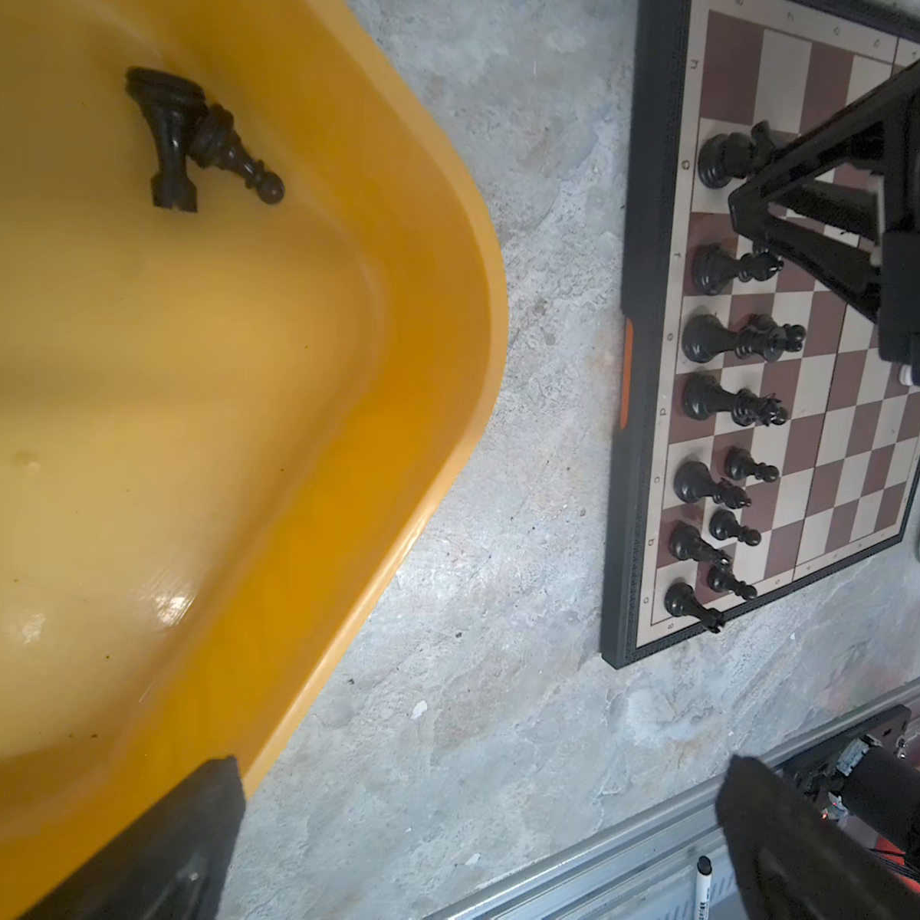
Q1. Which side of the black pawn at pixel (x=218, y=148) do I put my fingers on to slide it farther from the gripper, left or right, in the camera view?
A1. right

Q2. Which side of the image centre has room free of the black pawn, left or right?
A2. right

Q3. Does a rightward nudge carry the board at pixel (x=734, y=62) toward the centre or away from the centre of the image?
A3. away from the centre

